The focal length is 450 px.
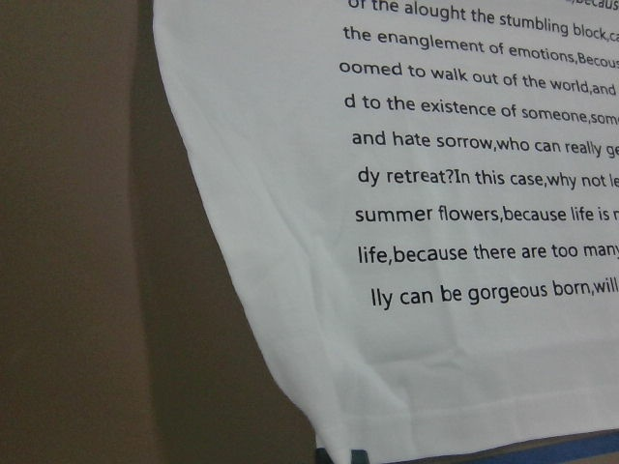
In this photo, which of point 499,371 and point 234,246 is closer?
point 234,246

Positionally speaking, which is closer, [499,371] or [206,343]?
[206,343]

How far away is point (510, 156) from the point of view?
10.84 inches

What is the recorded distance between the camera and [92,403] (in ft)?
0.63

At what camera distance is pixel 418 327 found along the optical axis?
0.23 metres

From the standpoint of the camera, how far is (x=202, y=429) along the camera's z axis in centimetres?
20.0

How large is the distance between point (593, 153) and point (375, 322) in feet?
0.63

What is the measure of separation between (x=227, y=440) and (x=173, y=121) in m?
0.16

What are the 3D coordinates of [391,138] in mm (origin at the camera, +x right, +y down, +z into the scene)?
(46, -55, 257)

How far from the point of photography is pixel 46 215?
0.20 m

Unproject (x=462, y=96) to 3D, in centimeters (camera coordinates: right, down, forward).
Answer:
(9.4, -8.5, 27.7)

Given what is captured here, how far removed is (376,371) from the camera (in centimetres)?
22.3

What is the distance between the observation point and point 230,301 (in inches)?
8.49

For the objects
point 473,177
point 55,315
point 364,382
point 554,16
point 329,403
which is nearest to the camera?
point 329,403

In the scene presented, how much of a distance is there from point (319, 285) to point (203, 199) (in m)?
0.07

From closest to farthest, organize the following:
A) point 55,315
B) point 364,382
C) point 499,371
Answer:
point 55,315
point 364,382
point 499,371

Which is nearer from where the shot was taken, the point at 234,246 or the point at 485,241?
the point at 234,246

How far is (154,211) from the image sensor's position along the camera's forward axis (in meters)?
0.22

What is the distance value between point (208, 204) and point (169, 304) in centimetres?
5.0

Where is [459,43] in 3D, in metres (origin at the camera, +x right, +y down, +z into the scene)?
(0.095, -0.122, 0.286)

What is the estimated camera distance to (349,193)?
0.796 feet

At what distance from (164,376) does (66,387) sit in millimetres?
40

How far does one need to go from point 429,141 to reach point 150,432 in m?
0.21
